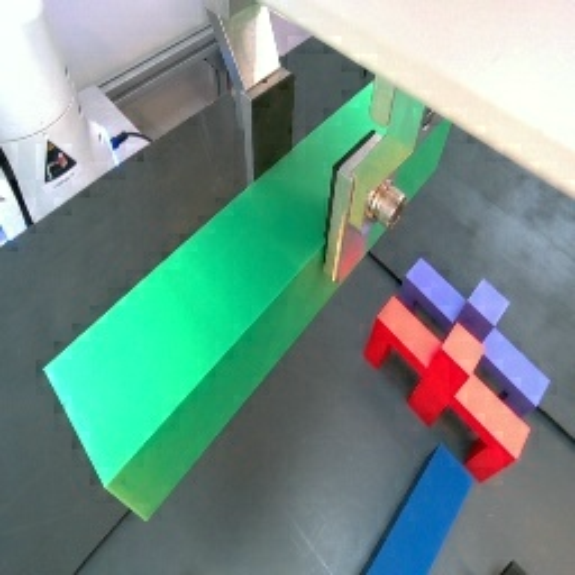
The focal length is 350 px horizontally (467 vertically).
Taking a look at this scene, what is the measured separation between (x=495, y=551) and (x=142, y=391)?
36.9cm

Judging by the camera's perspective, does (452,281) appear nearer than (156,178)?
No

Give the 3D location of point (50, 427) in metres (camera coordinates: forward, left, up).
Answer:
(0.294, 0.194, -0.087)

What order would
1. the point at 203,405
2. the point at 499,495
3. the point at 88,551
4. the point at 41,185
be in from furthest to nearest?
the point at 41,185 → the point at 499,495 → the point at 88,551 → the point at 203,405

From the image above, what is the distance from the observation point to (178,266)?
142 mm

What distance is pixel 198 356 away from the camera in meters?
0.125

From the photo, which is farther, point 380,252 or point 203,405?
point 380,252

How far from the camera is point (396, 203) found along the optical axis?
0.124m

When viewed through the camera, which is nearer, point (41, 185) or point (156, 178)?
point (156, 178)

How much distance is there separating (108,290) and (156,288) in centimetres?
20.8

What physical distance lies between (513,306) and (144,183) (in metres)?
0.415

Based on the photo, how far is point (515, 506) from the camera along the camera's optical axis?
351mm

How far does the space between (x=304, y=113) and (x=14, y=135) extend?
1.171ft

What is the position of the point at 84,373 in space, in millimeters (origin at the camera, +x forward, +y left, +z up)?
(119, 67, -21)

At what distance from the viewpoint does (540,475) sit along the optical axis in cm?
36.6

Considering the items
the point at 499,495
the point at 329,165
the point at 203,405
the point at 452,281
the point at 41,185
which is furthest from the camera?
the point at 452,281

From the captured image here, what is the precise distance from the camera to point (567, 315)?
0.378 meters

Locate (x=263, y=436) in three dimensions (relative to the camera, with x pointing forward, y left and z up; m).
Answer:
(0.375, 0.018, -0.118)

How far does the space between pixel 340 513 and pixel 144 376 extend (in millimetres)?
285

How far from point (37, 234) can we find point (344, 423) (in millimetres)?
319

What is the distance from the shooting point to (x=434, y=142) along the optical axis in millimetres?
206

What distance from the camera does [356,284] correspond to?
1.537 feet

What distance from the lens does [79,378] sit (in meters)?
0.118
